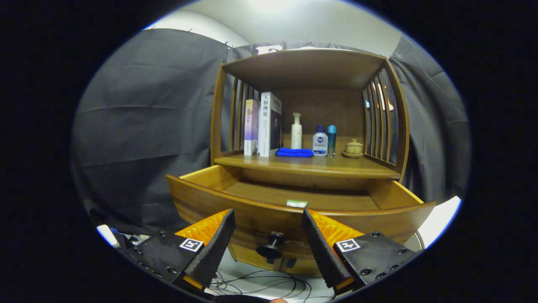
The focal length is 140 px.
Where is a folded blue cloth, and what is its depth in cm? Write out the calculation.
Position in the image: (294, 152)
Edges: (276, 152), (313, 153)
Apparent size = √((313 − 276)² + (153 − 152)²) = 37 px
Actual size ≈ 13.5 cm
Distance = focal length × actual size / apparent size = 140 × 13.5 / 37 = 51.1 cm
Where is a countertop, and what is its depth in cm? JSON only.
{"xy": [336, 165], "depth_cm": 35.9}
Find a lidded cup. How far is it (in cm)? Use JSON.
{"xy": [354, 148], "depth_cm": 46.6}
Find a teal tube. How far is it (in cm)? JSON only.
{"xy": [331, 140], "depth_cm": 51.0}
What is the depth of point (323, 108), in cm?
59.2
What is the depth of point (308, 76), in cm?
46.2
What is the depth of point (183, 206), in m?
0.24
